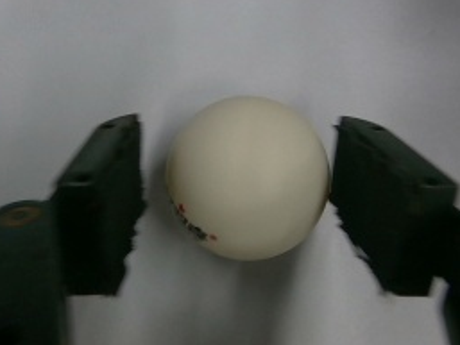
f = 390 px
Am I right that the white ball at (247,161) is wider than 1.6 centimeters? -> Yes
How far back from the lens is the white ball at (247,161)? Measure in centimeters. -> 8.0 centimeters, roughly.
